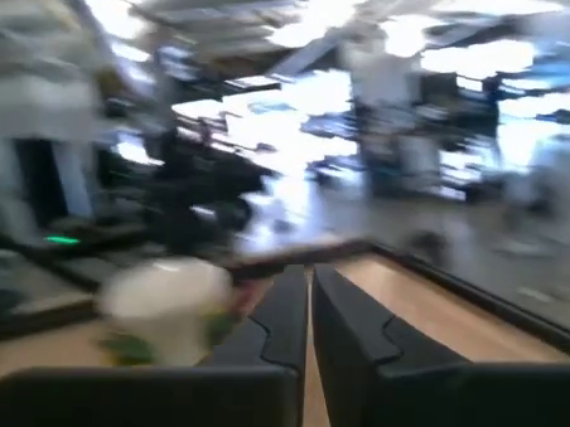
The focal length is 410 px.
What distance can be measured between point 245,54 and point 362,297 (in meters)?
4.296

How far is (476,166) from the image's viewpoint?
155.72 inches

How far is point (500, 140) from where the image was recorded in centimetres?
376.3

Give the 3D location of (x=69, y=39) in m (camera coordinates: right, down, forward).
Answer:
(-1.972, -1.595, 3.655)

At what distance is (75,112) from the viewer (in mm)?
3803

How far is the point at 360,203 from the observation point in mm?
4880

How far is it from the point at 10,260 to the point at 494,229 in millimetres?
3632

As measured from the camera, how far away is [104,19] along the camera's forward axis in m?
3.681

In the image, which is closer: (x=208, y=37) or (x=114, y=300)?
(x=114, y=300)

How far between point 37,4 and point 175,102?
1.447m

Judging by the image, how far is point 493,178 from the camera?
3858 mm

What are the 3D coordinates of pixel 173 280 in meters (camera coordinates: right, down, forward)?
(-0.086, 0.052, 0.314)

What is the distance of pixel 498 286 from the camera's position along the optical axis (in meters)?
2.544

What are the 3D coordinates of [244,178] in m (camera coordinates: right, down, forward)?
(-0.068, -0.058, 0.676)

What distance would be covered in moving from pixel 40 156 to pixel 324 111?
108.50 inches

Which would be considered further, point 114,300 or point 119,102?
point 119,102

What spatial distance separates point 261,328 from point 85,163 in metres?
4.135

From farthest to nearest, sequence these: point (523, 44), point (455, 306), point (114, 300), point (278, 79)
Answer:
point (278, 79), point (523, 44), point (455, 306), point (114, 300)

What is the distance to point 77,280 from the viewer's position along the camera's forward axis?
2.303 feet

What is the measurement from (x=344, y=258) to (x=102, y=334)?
0.458m

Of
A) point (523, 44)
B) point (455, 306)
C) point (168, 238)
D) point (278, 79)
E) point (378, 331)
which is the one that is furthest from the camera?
point (278, 79)

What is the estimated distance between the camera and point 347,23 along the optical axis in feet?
13.406

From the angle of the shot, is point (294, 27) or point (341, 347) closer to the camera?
point (341, 347)
